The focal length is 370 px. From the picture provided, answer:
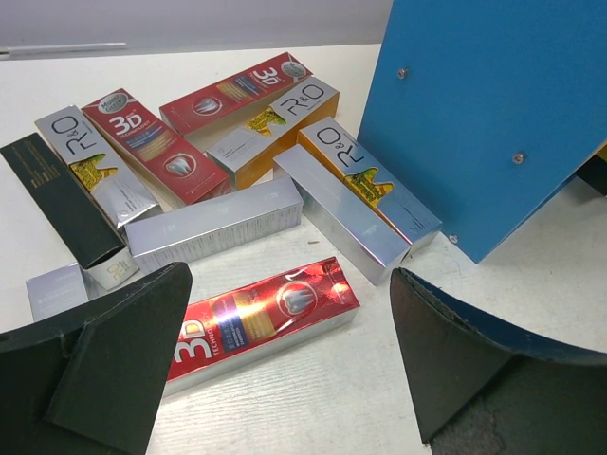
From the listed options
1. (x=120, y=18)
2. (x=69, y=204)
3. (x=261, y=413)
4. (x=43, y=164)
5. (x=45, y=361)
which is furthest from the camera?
(x=120, y=18)

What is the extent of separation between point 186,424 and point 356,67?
517 mm

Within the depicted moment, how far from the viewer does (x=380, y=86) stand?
14.85 inches

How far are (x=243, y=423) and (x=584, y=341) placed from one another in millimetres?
334

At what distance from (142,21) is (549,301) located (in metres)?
0.637

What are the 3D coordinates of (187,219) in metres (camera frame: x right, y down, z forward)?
(-0.108, -0.012, 0.354)

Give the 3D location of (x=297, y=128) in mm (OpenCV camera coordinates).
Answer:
(-5, -123, 443)

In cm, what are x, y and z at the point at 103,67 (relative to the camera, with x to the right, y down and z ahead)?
(-28.2, -23.4, 52.7)

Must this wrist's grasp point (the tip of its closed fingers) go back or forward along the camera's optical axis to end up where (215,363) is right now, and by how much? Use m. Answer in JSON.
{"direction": "forward", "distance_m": 0.142}

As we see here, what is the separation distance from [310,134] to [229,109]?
102mm

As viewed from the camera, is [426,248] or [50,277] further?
[426,248]

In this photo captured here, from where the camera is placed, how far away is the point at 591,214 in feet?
1.463

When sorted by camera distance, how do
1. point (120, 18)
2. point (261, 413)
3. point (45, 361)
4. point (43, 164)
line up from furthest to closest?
point (120, 18), point (43, 164), point (261, 413), point (45, 361)

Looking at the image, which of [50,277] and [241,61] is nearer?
[50,277]

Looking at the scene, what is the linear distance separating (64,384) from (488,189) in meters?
0.346

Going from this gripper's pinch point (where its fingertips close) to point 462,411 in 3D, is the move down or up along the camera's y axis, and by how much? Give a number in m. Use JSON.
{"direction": "down", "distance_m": 0.024}

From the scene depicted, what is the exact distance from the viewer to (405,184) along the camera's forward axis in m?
0.422

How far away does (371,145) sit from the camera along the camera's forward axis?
1.434ft

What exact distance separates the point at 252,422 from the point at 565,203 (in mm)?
438

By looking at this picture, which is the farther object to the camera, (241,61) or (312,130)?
(241,61)

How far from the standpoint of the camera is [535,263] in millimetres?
404

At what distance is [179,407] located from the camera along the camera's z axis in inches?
12.10

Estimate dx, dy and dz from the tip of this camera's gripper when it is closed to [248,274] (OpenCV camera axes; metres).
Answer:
(-0.049, 0.026, 0.226)

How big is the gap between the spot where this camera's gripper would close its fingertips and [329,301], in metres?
0.181

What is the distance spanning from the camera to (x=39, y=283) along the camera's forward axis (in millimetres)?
315

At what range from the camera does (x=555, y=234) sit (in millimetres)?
427

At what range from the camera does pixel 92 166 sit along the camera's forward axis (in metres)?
0.384
